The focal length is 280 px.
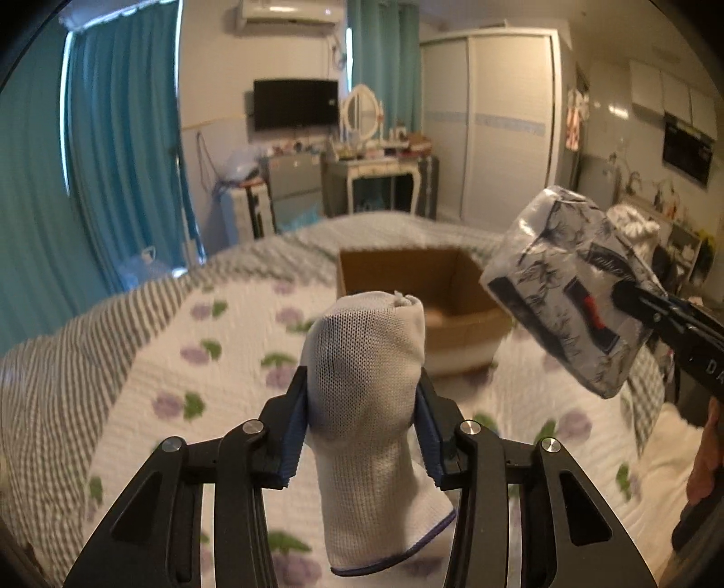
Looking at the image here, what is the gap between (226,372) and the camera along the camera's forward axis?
0.349m

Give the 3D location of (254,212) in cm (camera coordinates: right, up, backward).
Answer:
(-68.5, 59.6, -167.0)

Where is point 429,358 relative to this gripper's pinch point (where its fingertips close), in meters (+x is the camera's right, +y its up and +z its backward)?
(0.085, -0.030, -0.195)

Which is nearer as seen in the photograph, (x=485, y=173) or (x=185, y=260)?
(x=185, y=260)

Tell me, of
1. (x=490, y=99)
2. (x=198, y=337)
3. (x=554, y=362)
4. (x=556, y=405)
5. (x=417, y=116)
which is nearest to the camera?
(x=556, y=405)

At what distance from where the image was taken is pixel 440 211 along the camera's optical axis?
2.703 m

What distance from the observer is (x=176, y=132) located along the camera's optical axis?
4.634 feet

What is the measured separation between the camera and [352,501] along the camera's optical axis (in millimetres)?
89

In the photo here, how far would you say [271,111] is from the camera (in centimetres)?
164.3

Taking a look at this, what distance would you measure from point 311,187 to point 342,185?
257 mm

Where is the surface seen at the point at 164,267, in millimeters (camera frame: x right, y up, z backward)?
(-1175, 221, -1389)

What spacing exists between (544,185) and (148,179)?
9.728 feet

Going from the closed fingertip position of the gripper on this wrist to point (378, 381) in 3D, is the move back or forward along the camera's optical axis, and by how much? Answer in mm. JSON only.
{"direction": "back", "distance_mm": 39}

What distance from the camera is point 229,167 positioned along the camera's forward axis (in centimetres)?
163.5

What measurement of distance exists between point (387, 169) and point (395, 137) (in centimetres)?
52.0

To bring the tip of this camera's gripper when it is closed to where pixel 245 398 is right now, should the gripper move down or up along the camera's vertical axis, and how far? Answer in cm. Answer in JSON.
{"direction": "down", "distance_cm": 8.7}

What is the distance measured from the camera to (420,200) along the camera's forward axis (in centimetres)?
245.5

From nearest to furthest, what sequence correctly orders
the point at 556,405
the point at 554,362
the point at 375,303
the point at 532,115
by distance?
the point at 375,303 → the point at 556,405 → the point at 554,362 → the point at 532,115

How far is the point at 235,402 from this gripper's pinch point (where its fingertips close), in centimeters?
25.8

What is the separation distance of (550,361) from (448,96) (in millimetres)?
2728

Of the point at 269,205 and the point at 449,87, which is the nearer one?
the point at 269,205

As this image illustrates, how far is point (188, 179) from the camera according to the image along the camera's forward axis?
63.61 inches

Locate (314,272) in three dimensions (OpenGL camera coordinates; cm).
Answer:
(-9.1, 6.4, -56.3)

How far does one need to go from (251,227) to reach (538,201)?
183.3cm

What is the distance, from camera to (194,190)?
5.527 feet

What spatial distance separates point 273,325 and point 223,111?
1.976m

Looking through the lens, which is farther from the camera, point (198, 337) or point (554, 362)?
point (198, 337)
